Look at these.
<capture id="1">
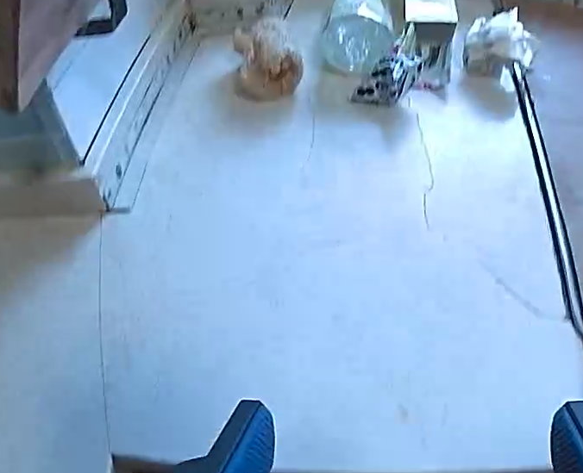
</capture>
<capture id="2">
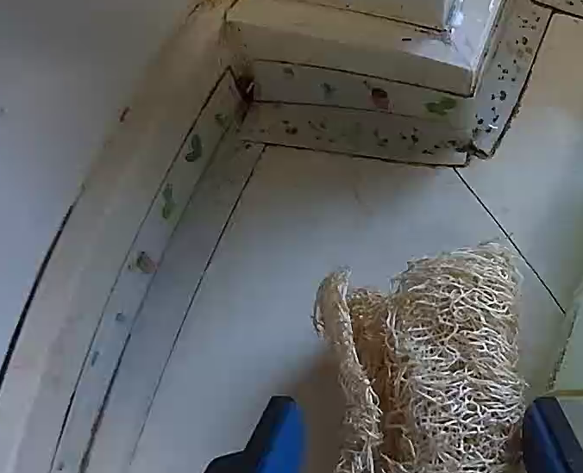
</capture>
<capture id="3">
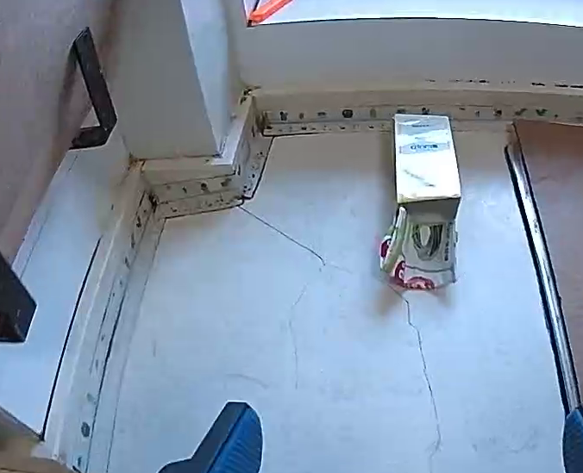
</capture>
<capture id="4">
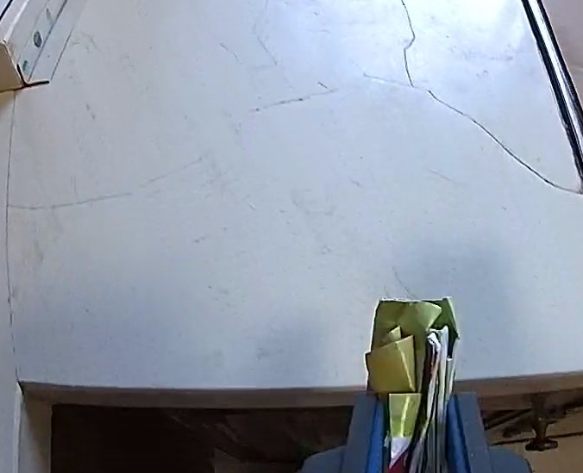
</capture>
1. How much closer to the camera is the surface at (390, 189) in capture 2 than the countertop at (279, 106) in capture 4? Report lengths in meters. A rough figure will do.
0.11m.
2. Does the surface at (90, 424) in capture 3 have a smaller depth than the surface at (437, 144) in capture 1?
Yes.
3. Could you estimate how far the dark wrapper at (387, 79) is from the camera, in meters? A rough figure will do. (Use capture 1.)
0.44m.
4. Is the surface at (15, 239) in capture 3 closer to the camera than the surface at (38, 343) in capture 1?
Yes.
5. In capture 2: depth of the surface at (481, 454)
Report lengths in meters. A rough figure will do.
0.10m.
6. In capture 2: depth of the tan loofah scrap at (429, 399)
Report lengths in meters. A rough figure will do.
0.11m.
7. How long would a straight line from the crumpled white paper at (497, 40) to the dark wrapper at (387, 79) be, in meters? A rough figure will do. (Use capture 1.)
0.11m.
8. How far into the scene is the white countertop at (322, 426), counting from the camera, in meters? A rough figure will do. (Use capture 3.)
0.35m.
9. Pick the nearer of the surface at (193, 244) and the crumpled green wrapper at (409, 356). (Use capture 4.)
The crumpled green wrapper at (409, 356).
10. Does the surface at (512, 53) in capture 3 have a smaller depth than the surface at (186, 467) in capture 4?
Yes.
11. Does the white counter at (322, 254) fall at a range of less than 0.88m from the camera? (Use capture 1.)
Yes.
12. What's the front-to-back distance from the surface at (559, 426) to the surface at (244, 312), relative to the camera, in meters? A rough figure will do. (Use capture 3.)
0.10m.
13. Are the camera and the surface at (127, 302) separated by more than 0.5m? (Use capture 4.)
No.
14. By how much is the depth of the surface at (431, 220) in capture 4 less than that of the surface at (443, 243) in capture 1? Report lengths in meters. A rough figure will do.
0.11m.
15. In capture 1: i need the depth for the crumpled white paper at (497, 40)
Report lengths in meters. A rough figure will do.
0.44m.
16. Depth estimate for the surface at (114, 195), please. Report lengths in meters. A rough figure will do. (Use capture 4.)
0.27m.
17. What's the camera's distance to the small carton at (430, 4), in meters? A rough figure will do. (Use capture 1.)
0.49m.
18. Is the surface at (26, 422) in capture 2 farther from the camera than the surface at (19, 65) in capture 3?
No.
